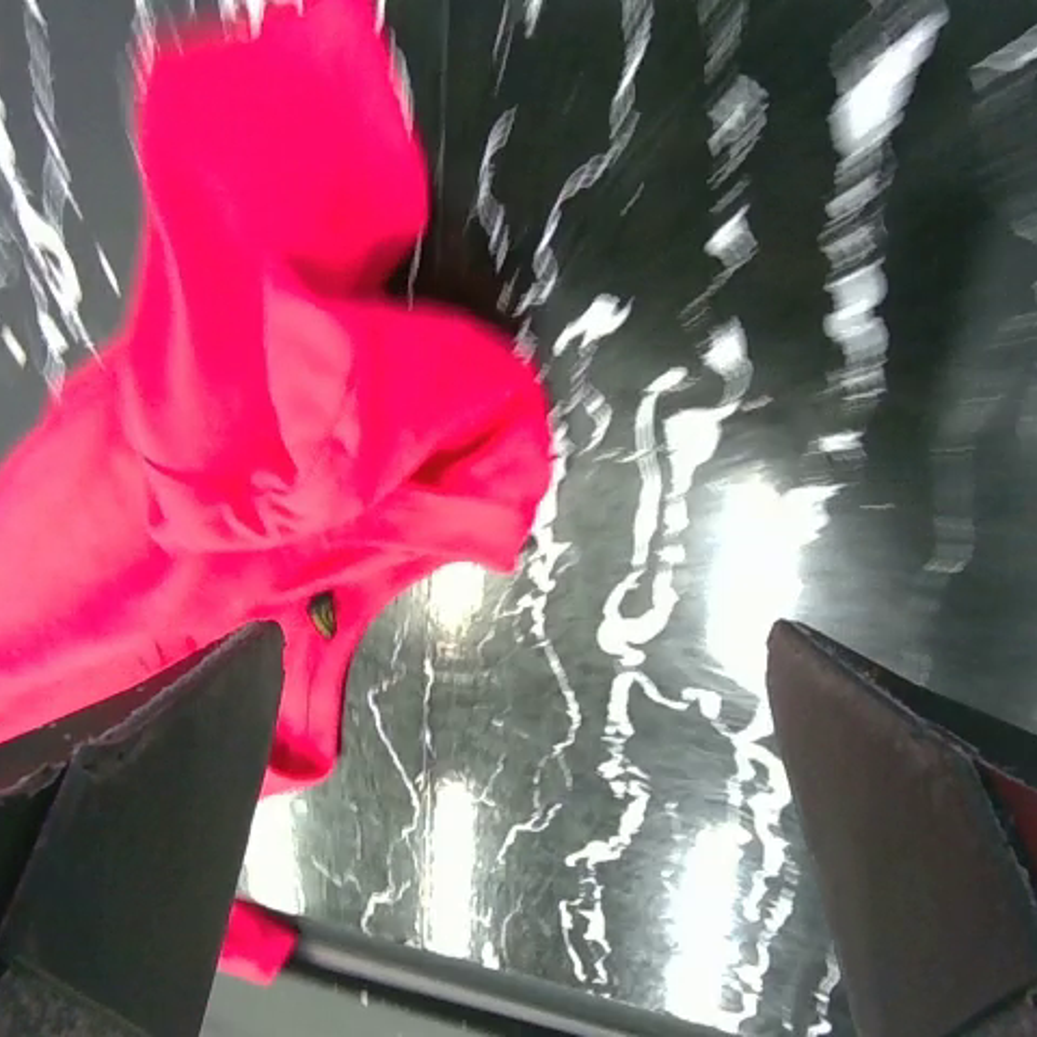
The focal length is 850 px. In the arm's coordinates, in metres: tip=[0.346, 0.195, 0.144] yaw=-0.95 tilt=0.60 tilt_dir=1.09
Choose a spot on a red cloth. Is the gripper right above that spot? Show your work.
Red cloth: at (286, 437)
Going straight down, the gripper lands at: (652, 449)
Offset right in the picture ~ -0.094 m
Offset up in the picture ~ 0.012 m
Picture right, in the arm's axes = (cos(yaw), sin(yaw)) = (cos(-0.95), sin(-0.95)) = (0.582, -0.813)
Picture up, in the arm's axes = (-sin(yaw), cos(yaw)) = (0.813, 0.582)
Move = offset right * picture right + offset up * picture up = -0.094 * (0.582, -0.813) + 0.012 * (0.813, 0.582) = (-0.045, 0.083) m
Target = tip + move = (0.346, 0.195) + (-0.045, 0.083) = (0.301, 0.278) m
Distance to move = sqrt((-0.045)**2 + 0.083**2) = 0.094 m
Lined up (within 0.02 m)? 0.094 >= 0.02, so no
